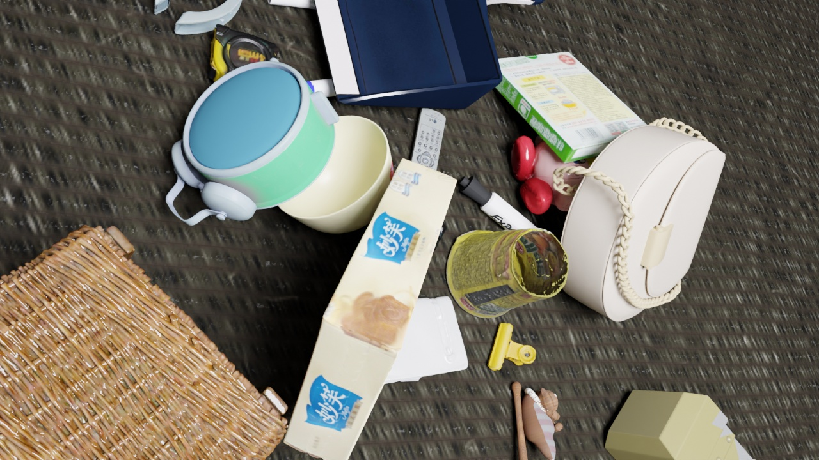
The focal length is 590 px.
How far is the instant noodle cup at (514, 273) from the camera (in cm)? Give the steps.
Opposite edges: (445, 272), (567, 272)
Real span ≈ 12.7 cm
Span in pixels = 567 - 445 = 122 px
Distance from the camera = focal length × real span / span in pixels = 590 × 12.7 / 122 = 61.4 cm
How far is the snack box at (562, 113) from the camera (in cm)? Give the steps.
Opposite edges: (501, 58), (601, 151)
Real span ≈ 16.3 cm
Span in pixels = √((601 - 501)² + (151 - 58)²) = 137 px
Distance from the camera = focal length × real span / span in pixels = 590 × 16.3 / 137 = 70.2 cm
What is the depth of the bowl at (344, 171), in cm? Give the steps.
Opposite edges: (381, 128), (312, 228)
Real span ≈ 11.8 cm
Span in pixels = √((381 - 312)² + (228 - 128)²) = 121 px
Distance from the camera = focal length × real span / span in pixels = 590 × 11.8 / 121 = 57.5 cm
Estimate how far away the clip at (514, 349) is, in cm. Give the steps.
Opposite edges: (490, 353), (536, 353)
Real span ≈ 5.1 cm
Span in pixels = 536 - 490 = 46 px
Distance from the camera = focal length × real span / span in pixels = 590 × 5.1 / 46 = 65.4 cm
